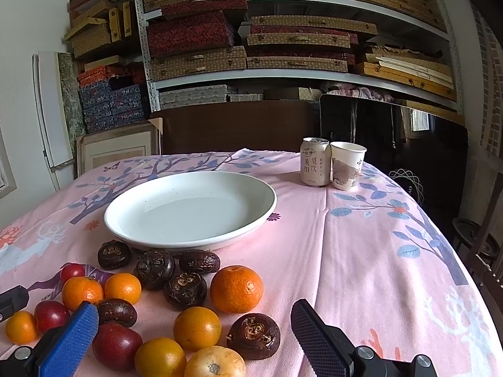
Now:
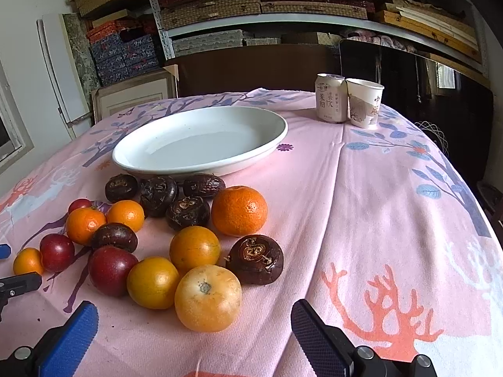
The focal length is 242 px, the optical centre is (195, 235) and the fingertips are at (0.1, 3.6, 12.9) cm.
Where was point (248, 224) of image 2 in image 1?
[247, 304]
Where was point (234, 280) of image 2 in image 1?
[240, 361]
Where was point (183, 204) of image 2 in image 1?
[181, 281]
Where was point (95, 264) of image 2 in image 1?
[100, 341]
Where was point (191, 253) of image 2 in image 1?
[197, 335]
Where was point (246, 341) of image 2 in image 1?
out of view
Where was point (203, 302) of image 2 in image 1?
out of view
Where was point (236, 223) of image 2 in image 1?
[236, 304]
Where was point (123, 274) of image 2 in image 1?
[130, 352]
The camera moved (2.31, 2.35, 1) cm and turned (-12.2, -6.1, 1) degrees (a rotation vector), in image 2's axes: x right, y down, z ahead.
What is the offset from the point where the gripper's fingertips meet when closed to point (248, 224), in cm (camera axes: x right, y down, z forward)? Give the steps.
Match in image 1: (247, 304)
Lens distortion: too large to triangulate
Depth by eye ≈ 18.3 cm
Right of the camera = (x - centre x) · depth / focal length = (248 - 195) · 18.3 / 242 = 4.0 cm
Down from the camera = (y - centre y) · depth / focal length = (224 - 235) · 18.3 / 242 = -0.8 cm
Offset = (right, down, depth) - fingertips = (4.0, -0.8, 18.3) - (0.1, 3.6, 12.9) = (3.9, -4.4, 5.4) cm
Between the fingers? no
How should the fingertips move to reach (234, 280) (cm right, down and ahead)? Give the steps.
Match in image 1: (240, 361)
Lens distortion: too large to triangulate
Depth by eye ≈ 14.1 cm
Right of the camera = (x - centre x) · depth / focal length = (234 - 195) · 14.1 / 242 = 2.3 cm
Down from the camera = (y - centre y) · depth / focal length = (280 - 235) · 14.1 / 242 = 2.6 cm
Offset = (right, down, depth) - fingertips = (2.3, 2.6, 14.1) - (0.1, 3.6, 12.9) = (2.2, -1.0, 1.2) cm
Between the fingers? maybe
